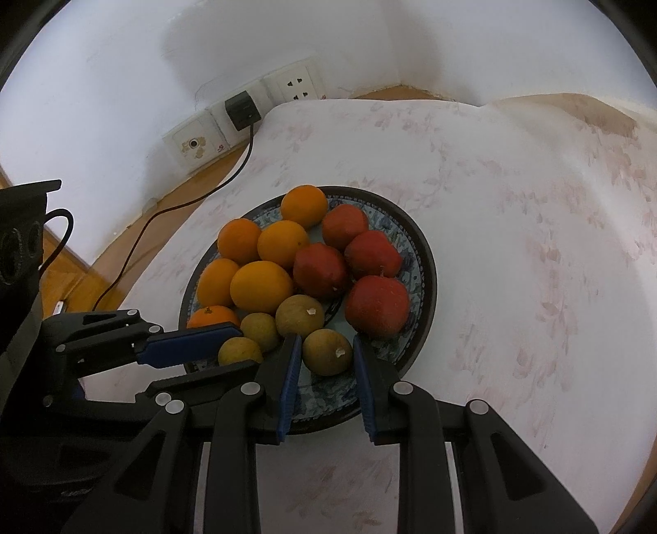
the fruit at pixel <377, 307> width estimate	31 mm
measured depth of the fruit at pixel <377, 307>	113 mm
distance the blue-patterned plate at pixel <327, 401> to the fruit at pixel <377, 307>	53 mm
lens-to-blue-patterned plate at pixel <327, 401> distance	114 mm
